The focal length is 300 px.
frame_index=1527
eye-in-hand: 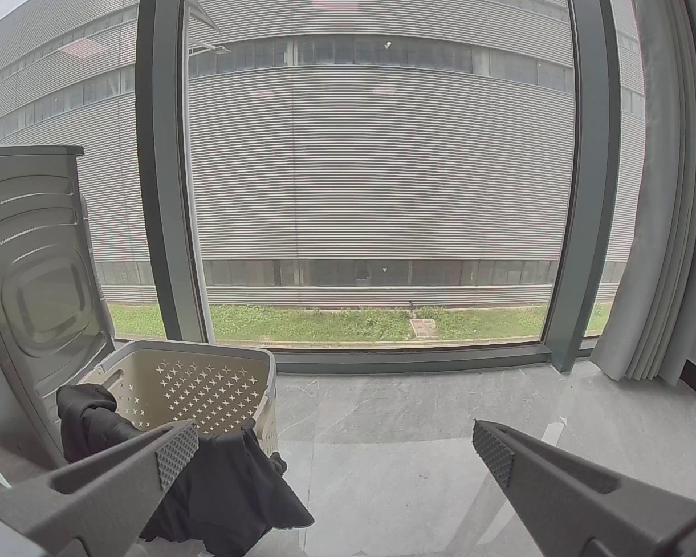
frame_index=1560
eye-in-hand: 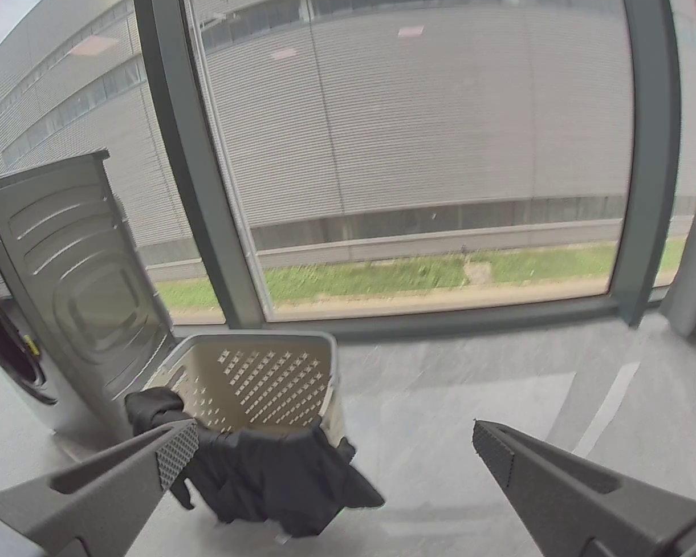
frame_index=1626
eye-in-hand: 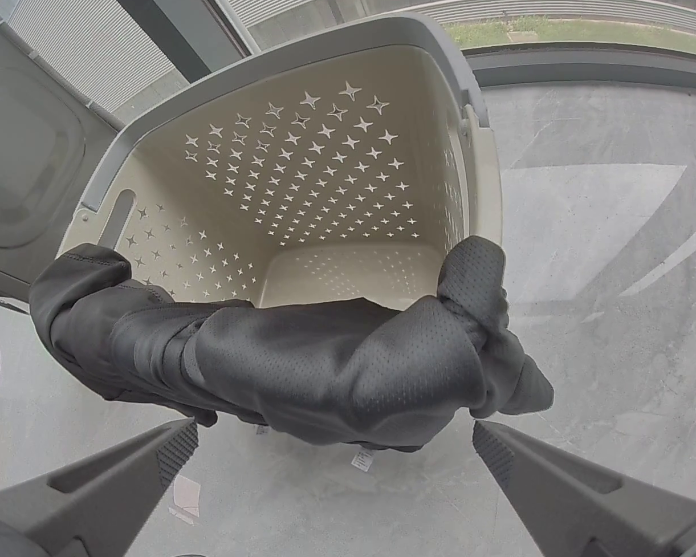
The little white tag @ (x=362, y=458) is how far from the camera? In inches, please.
15.5 inches
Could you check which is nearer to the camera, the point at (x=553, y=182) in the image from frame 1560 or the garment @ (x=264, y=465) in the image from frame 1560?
the garment @ (x=264, y=465) in the image from frame 1560
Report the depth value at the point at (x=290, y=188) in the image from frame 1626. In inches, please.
15.2 inches
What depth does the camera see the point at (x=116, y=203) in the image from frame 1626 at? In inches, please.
11.3 inches
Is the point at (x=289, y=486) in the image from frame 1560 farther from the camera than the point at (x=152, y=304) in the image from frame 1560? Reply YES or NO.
NO
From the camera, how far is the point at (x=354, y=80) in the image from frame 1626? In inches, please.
9.1 inches
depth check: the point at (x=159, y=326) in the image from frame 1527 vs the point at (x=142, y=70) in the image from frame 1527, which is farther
the point at (x=159, y=326) in the image from frame 1527
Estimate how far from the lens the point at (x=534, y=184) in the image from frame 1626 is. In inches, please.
18.3 inches
